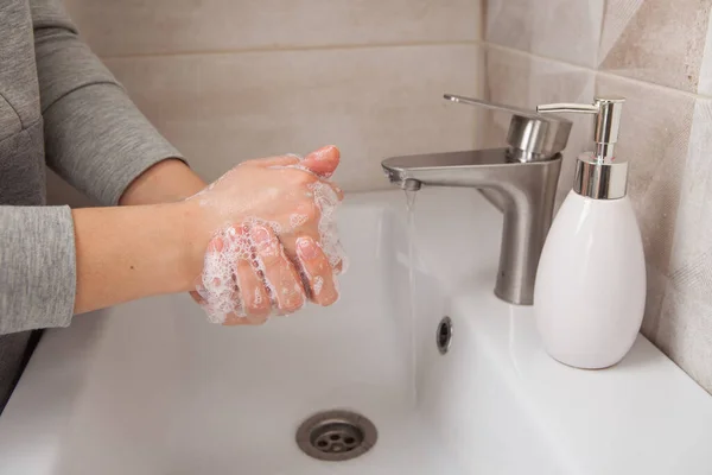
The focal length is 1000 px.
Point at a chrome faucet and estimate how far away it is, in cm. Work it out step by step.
Position in the image: (513, 187)
Edges: (461, 96), (532, 301)
Size in pixels = sqrt((532 - 461)**2 + (301 - 96)**2) = 217 px
Real size ~ 16.4 cm
Depth = focal length * real size / size in pixels = 1000 * 16.4 / 217 = 75.6 cm
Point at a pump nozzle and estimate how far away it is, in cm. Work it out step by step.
Position in the image: (602, 121)
Edges: (542, 105), (617, 135)
Size in pixels = sqrt((617 - 542)**2 + (135 - 105)**2) = 81 px
Real size ~ 5.4 cm
Depth = focal length * real size / size in pixels = 1000 * 5.4 / 81 = 66.7 cm
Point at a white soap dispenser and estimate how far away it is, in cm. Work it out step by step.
Position in the image: (593, 257)
Edges: (586, 366), (601, 97)
Size in pixels = sqrt((601 - 586)**2 + (366 - 97)**2) = 269 px
Real size ~ 18.2 cm
Depth = focal length * real size / size in pixels = 1000 * 18.2 / 269 = 67.7 cm
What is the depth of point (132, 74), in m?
0.961
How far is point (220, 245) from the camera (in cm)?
65.5
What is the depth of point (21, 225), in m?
0.607
